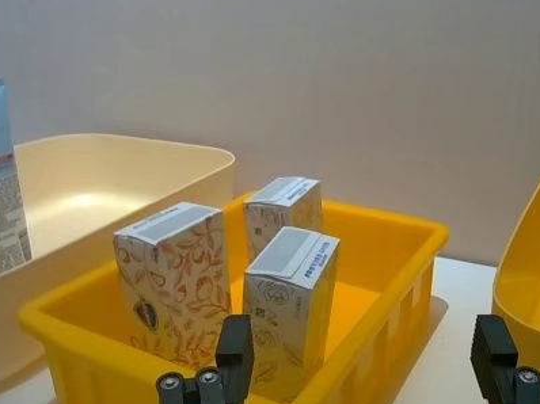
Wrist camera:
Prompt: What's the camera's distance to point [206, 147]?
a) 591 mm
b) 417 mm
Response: a) 591 mm

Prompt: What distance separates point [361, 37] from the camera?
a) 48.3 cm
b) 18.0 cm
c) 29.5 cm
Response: a) 48.3 cm

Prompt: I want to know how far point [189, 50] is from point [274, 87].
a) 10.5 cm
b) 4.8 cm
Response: a) 10.5 cm

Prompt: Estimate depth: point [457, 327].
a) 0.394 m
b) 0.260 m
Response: a) 0.394 m

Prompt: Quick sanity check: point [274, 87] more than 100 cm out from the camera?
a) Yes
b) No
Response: b) No

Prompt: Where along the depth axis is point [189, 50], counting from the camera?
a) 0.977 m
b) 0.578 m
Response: b) 0.578 m

